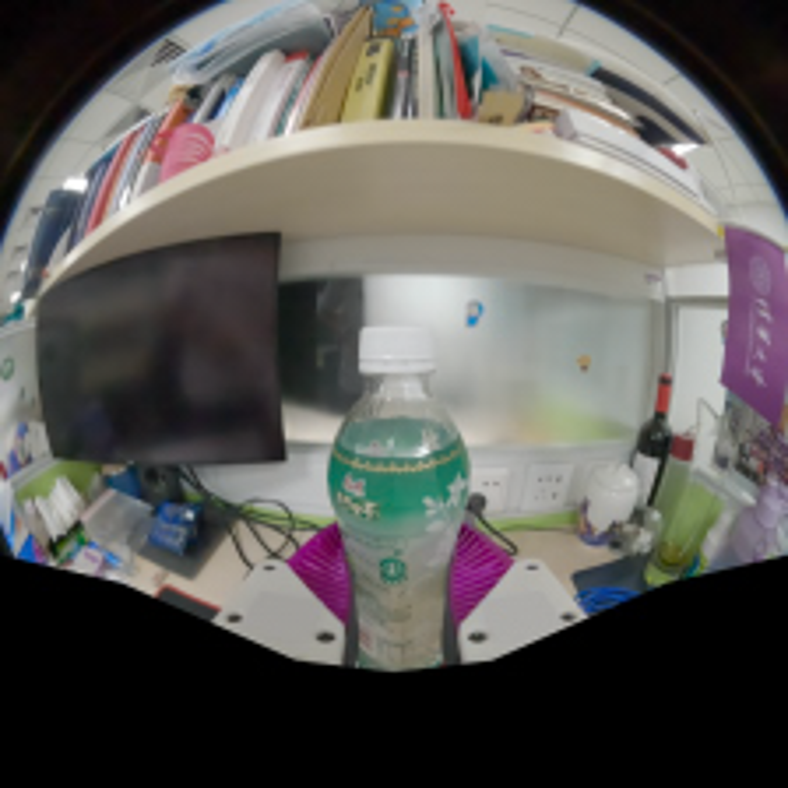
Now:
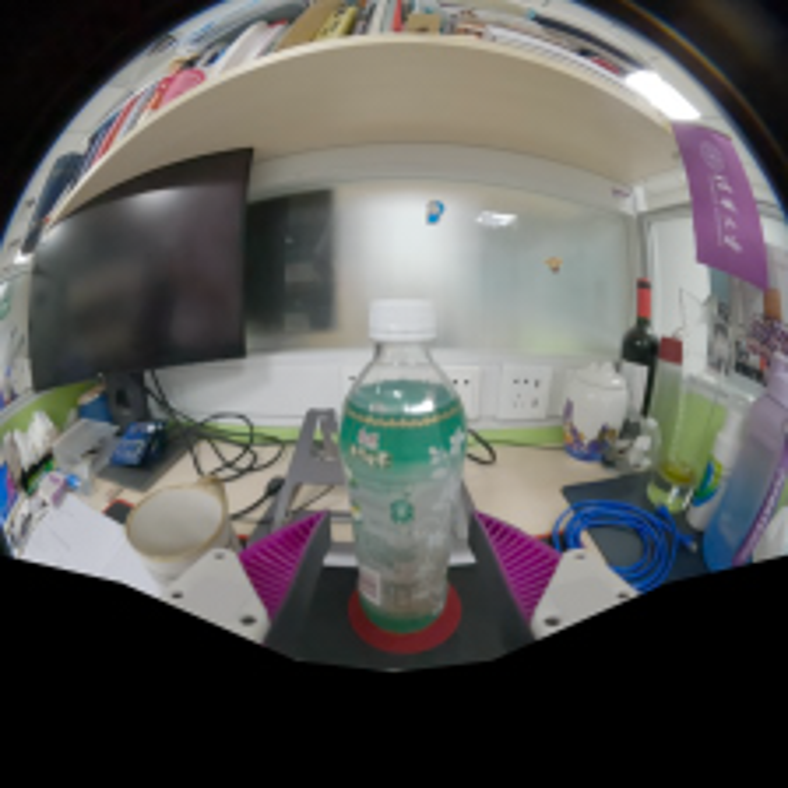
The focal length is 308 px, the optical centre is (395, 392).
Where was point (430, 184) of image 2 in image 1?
[470, 282]
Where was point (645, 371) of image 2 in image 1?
[656, 463]
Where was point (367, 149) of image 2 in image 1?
[405, 239]
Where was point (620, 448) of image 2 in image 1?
[627, 533]
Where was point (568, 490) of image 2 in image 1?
[577, 576]
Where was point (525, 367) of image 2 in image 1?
[549, 467]
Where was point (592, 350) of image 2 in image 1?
[610, 438]
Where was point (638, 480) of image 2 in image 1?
[638, 560]
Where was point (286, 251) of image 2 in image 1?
[322, 349]
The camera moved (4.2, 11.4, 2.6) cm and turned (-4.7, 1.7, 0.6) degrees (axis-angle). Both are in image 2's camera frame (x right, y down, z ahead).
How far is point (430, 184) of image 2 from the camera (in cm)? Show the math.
Match in image 1: (470, 282)
Lens distortion: too large to triangulate
Depth by eye: about 37.5 cm
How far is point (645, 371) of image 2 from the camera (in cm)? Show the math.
Match in image 1: (656, 463)
Lens distortion: too large to triangulate
Depth by eye: about 34.2 cm
